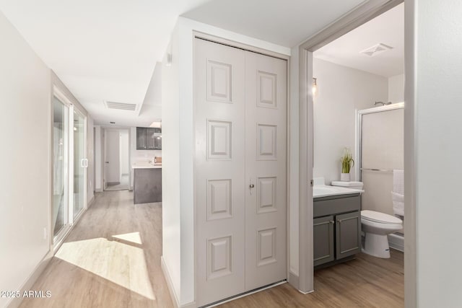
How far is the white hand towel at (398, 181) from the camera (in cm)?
294.5
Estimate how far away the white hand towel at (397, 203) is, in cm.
292.8
